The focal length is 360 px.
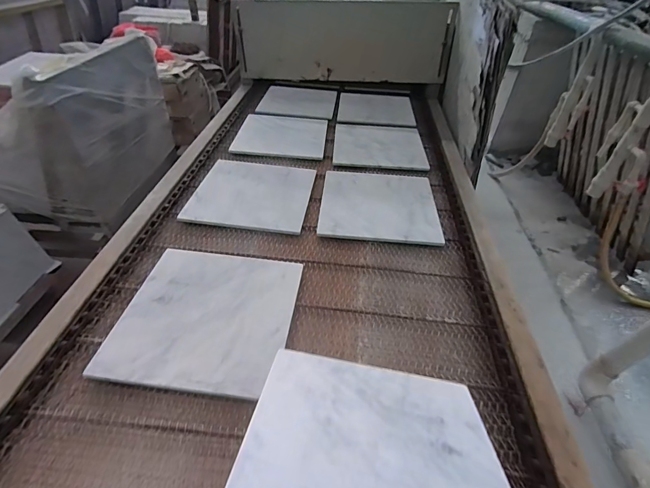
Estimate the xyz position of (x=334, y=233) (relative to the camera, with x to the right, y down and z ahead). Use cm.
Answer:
(2.4, -2.6, 87.0)

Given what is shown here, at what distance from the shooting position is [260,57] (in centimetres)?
153.6

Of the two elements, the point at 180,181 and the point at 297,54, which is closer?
the point at 180,181

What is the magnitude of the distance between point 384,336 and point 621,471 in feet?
3.209

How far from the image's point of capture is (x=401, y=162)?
114.8 centimetres

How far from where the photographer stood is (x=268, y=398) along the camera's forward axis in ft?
1.549

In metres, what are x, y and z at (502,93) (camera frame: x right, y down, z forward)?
(1.202, -1.016, 2.468)

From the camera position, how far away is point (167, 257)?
0.775 metres

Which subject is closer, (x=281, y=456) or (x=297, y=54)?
(x=281, y=456)

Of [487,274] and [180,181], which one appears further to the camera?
[180,181]

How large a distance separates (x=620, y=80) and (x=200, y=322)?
6.837 ft

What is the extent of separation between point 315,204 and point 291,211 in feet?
0.241

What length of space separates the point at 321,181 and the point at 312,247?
0.973 feet

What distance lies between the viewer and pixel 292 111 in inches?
55.73

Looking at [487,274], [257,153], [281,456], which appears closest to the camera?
[281,456]

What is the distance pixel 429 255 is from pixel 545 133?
1692 millimetres

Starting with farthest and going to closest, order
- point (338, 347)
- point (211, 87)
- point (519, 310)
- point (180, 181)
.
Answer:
point (211, 87)
point (180, 181)
point (519, 310)
point (338, 347)

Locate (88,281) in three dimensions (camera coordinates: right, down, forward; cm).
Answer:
(-47.2, 7.5, 72.9)

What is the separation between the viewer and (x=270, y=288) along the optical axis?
0.711 meters

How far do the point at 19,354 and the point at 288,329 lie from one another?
44.6 centimetres

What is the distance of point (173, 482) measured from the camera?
481 mm

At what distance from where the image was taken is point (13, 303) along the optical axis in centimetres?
136.0

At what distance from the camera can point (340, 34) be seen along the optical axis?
4.803 ft
